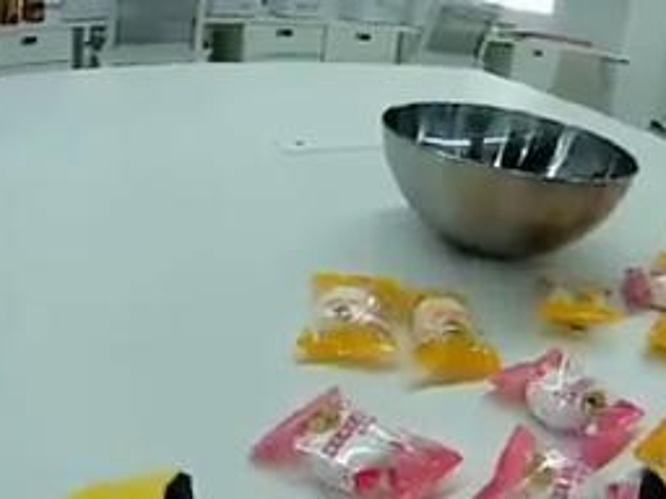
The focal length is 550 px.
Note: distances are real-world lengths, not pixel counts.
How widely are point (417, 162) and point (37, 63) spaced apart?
2.247m

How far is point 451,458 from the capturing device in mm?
211

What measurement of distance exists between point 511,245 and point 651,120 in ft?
15.122

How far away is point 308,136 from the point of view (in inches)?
25.87

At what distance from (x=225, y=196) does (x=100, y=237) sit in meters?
0.124

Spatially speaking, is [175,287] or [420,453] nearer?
[420,453]

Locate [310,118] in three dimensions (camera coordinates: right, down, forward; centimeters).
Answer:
(-3.2, -17.8, 73.7)

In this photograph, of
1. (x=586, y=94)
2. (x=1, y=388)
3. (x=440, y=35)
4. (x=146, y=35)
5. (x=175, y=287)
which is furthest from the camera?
(x=586, y=94)

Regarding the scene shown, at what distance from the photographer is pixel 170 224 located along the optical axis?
16.36 inches

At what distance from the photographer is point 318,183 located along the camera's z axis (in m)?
0.517

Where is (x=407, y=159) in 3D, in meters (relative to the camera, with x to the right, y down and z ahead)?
(0.049, -0.059, 0.358)

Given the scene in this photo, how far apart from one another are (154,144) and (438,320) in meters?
0.426

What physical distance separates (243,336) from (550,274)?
23.1 centimetres

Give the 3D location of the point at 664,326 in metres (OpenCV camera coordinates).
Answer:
(0.211, 0.053, 0.306)

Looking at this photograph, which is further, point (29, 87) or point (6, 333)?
point (29, 87)

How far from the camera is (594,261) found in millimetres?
410

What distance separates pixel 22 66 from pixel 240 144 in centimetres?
195.7

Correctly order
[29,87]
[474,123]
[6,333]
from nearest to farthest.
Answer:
[6,333] < [474,123] < [29,87]

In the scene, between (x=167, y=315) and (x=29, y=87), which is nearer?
(x=167, y=315)

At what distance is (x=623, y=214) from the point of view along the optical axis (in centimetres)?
51.1

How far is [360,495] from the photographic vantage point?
0.195 m

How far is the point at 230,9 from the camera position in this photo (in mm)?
2280

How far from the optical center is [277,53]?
2.445 metres
